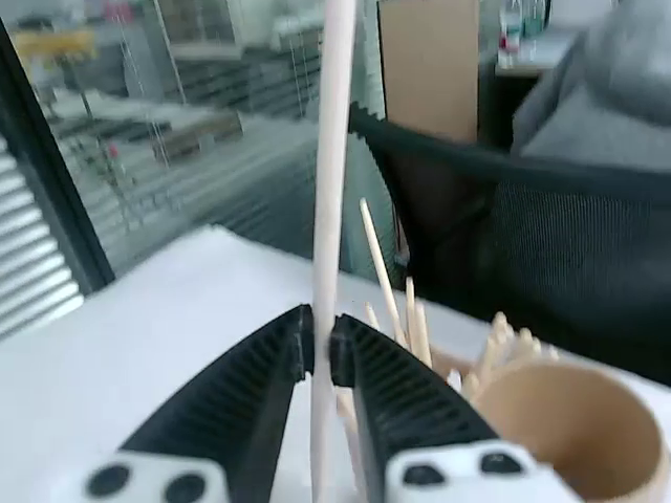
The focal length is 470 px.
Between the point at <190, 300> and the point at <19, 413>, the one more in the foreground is the point at <19, 413>.
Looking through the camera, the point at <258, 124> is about 94.8 cm away.
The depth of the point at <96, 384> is 49.6 cm.
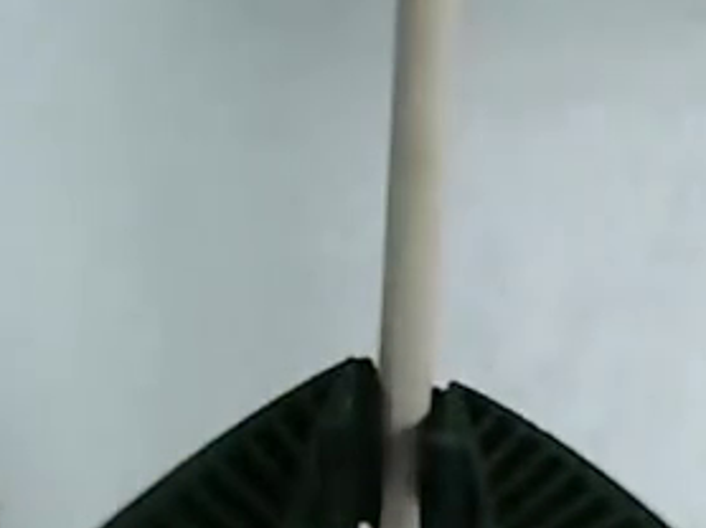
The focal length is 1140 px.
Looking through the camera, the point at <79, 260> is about 27.3 cm away.
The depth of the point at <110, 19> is 27.6 cm.
